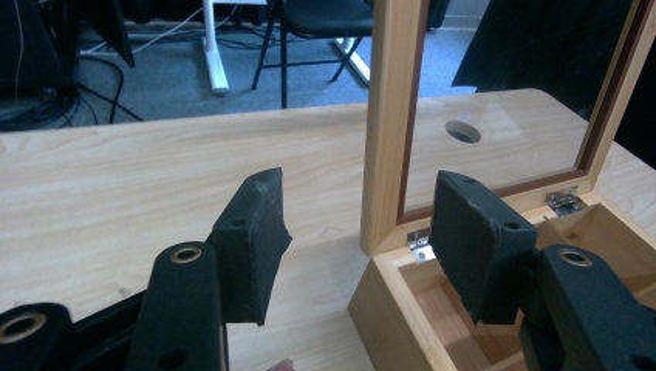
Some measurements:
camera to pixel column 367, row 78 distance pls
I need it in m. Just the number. 1.643
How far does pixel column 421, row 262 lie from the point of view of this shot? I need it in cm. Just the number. 21.3
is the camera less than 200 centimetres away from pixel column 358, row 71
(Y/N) Y
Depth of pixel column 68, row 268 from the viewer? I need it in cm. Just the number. 24.6
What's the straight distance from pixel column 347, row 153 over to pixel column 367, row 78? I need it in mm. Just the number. 1360
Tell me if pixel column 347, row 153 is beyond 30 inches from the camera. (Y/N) N
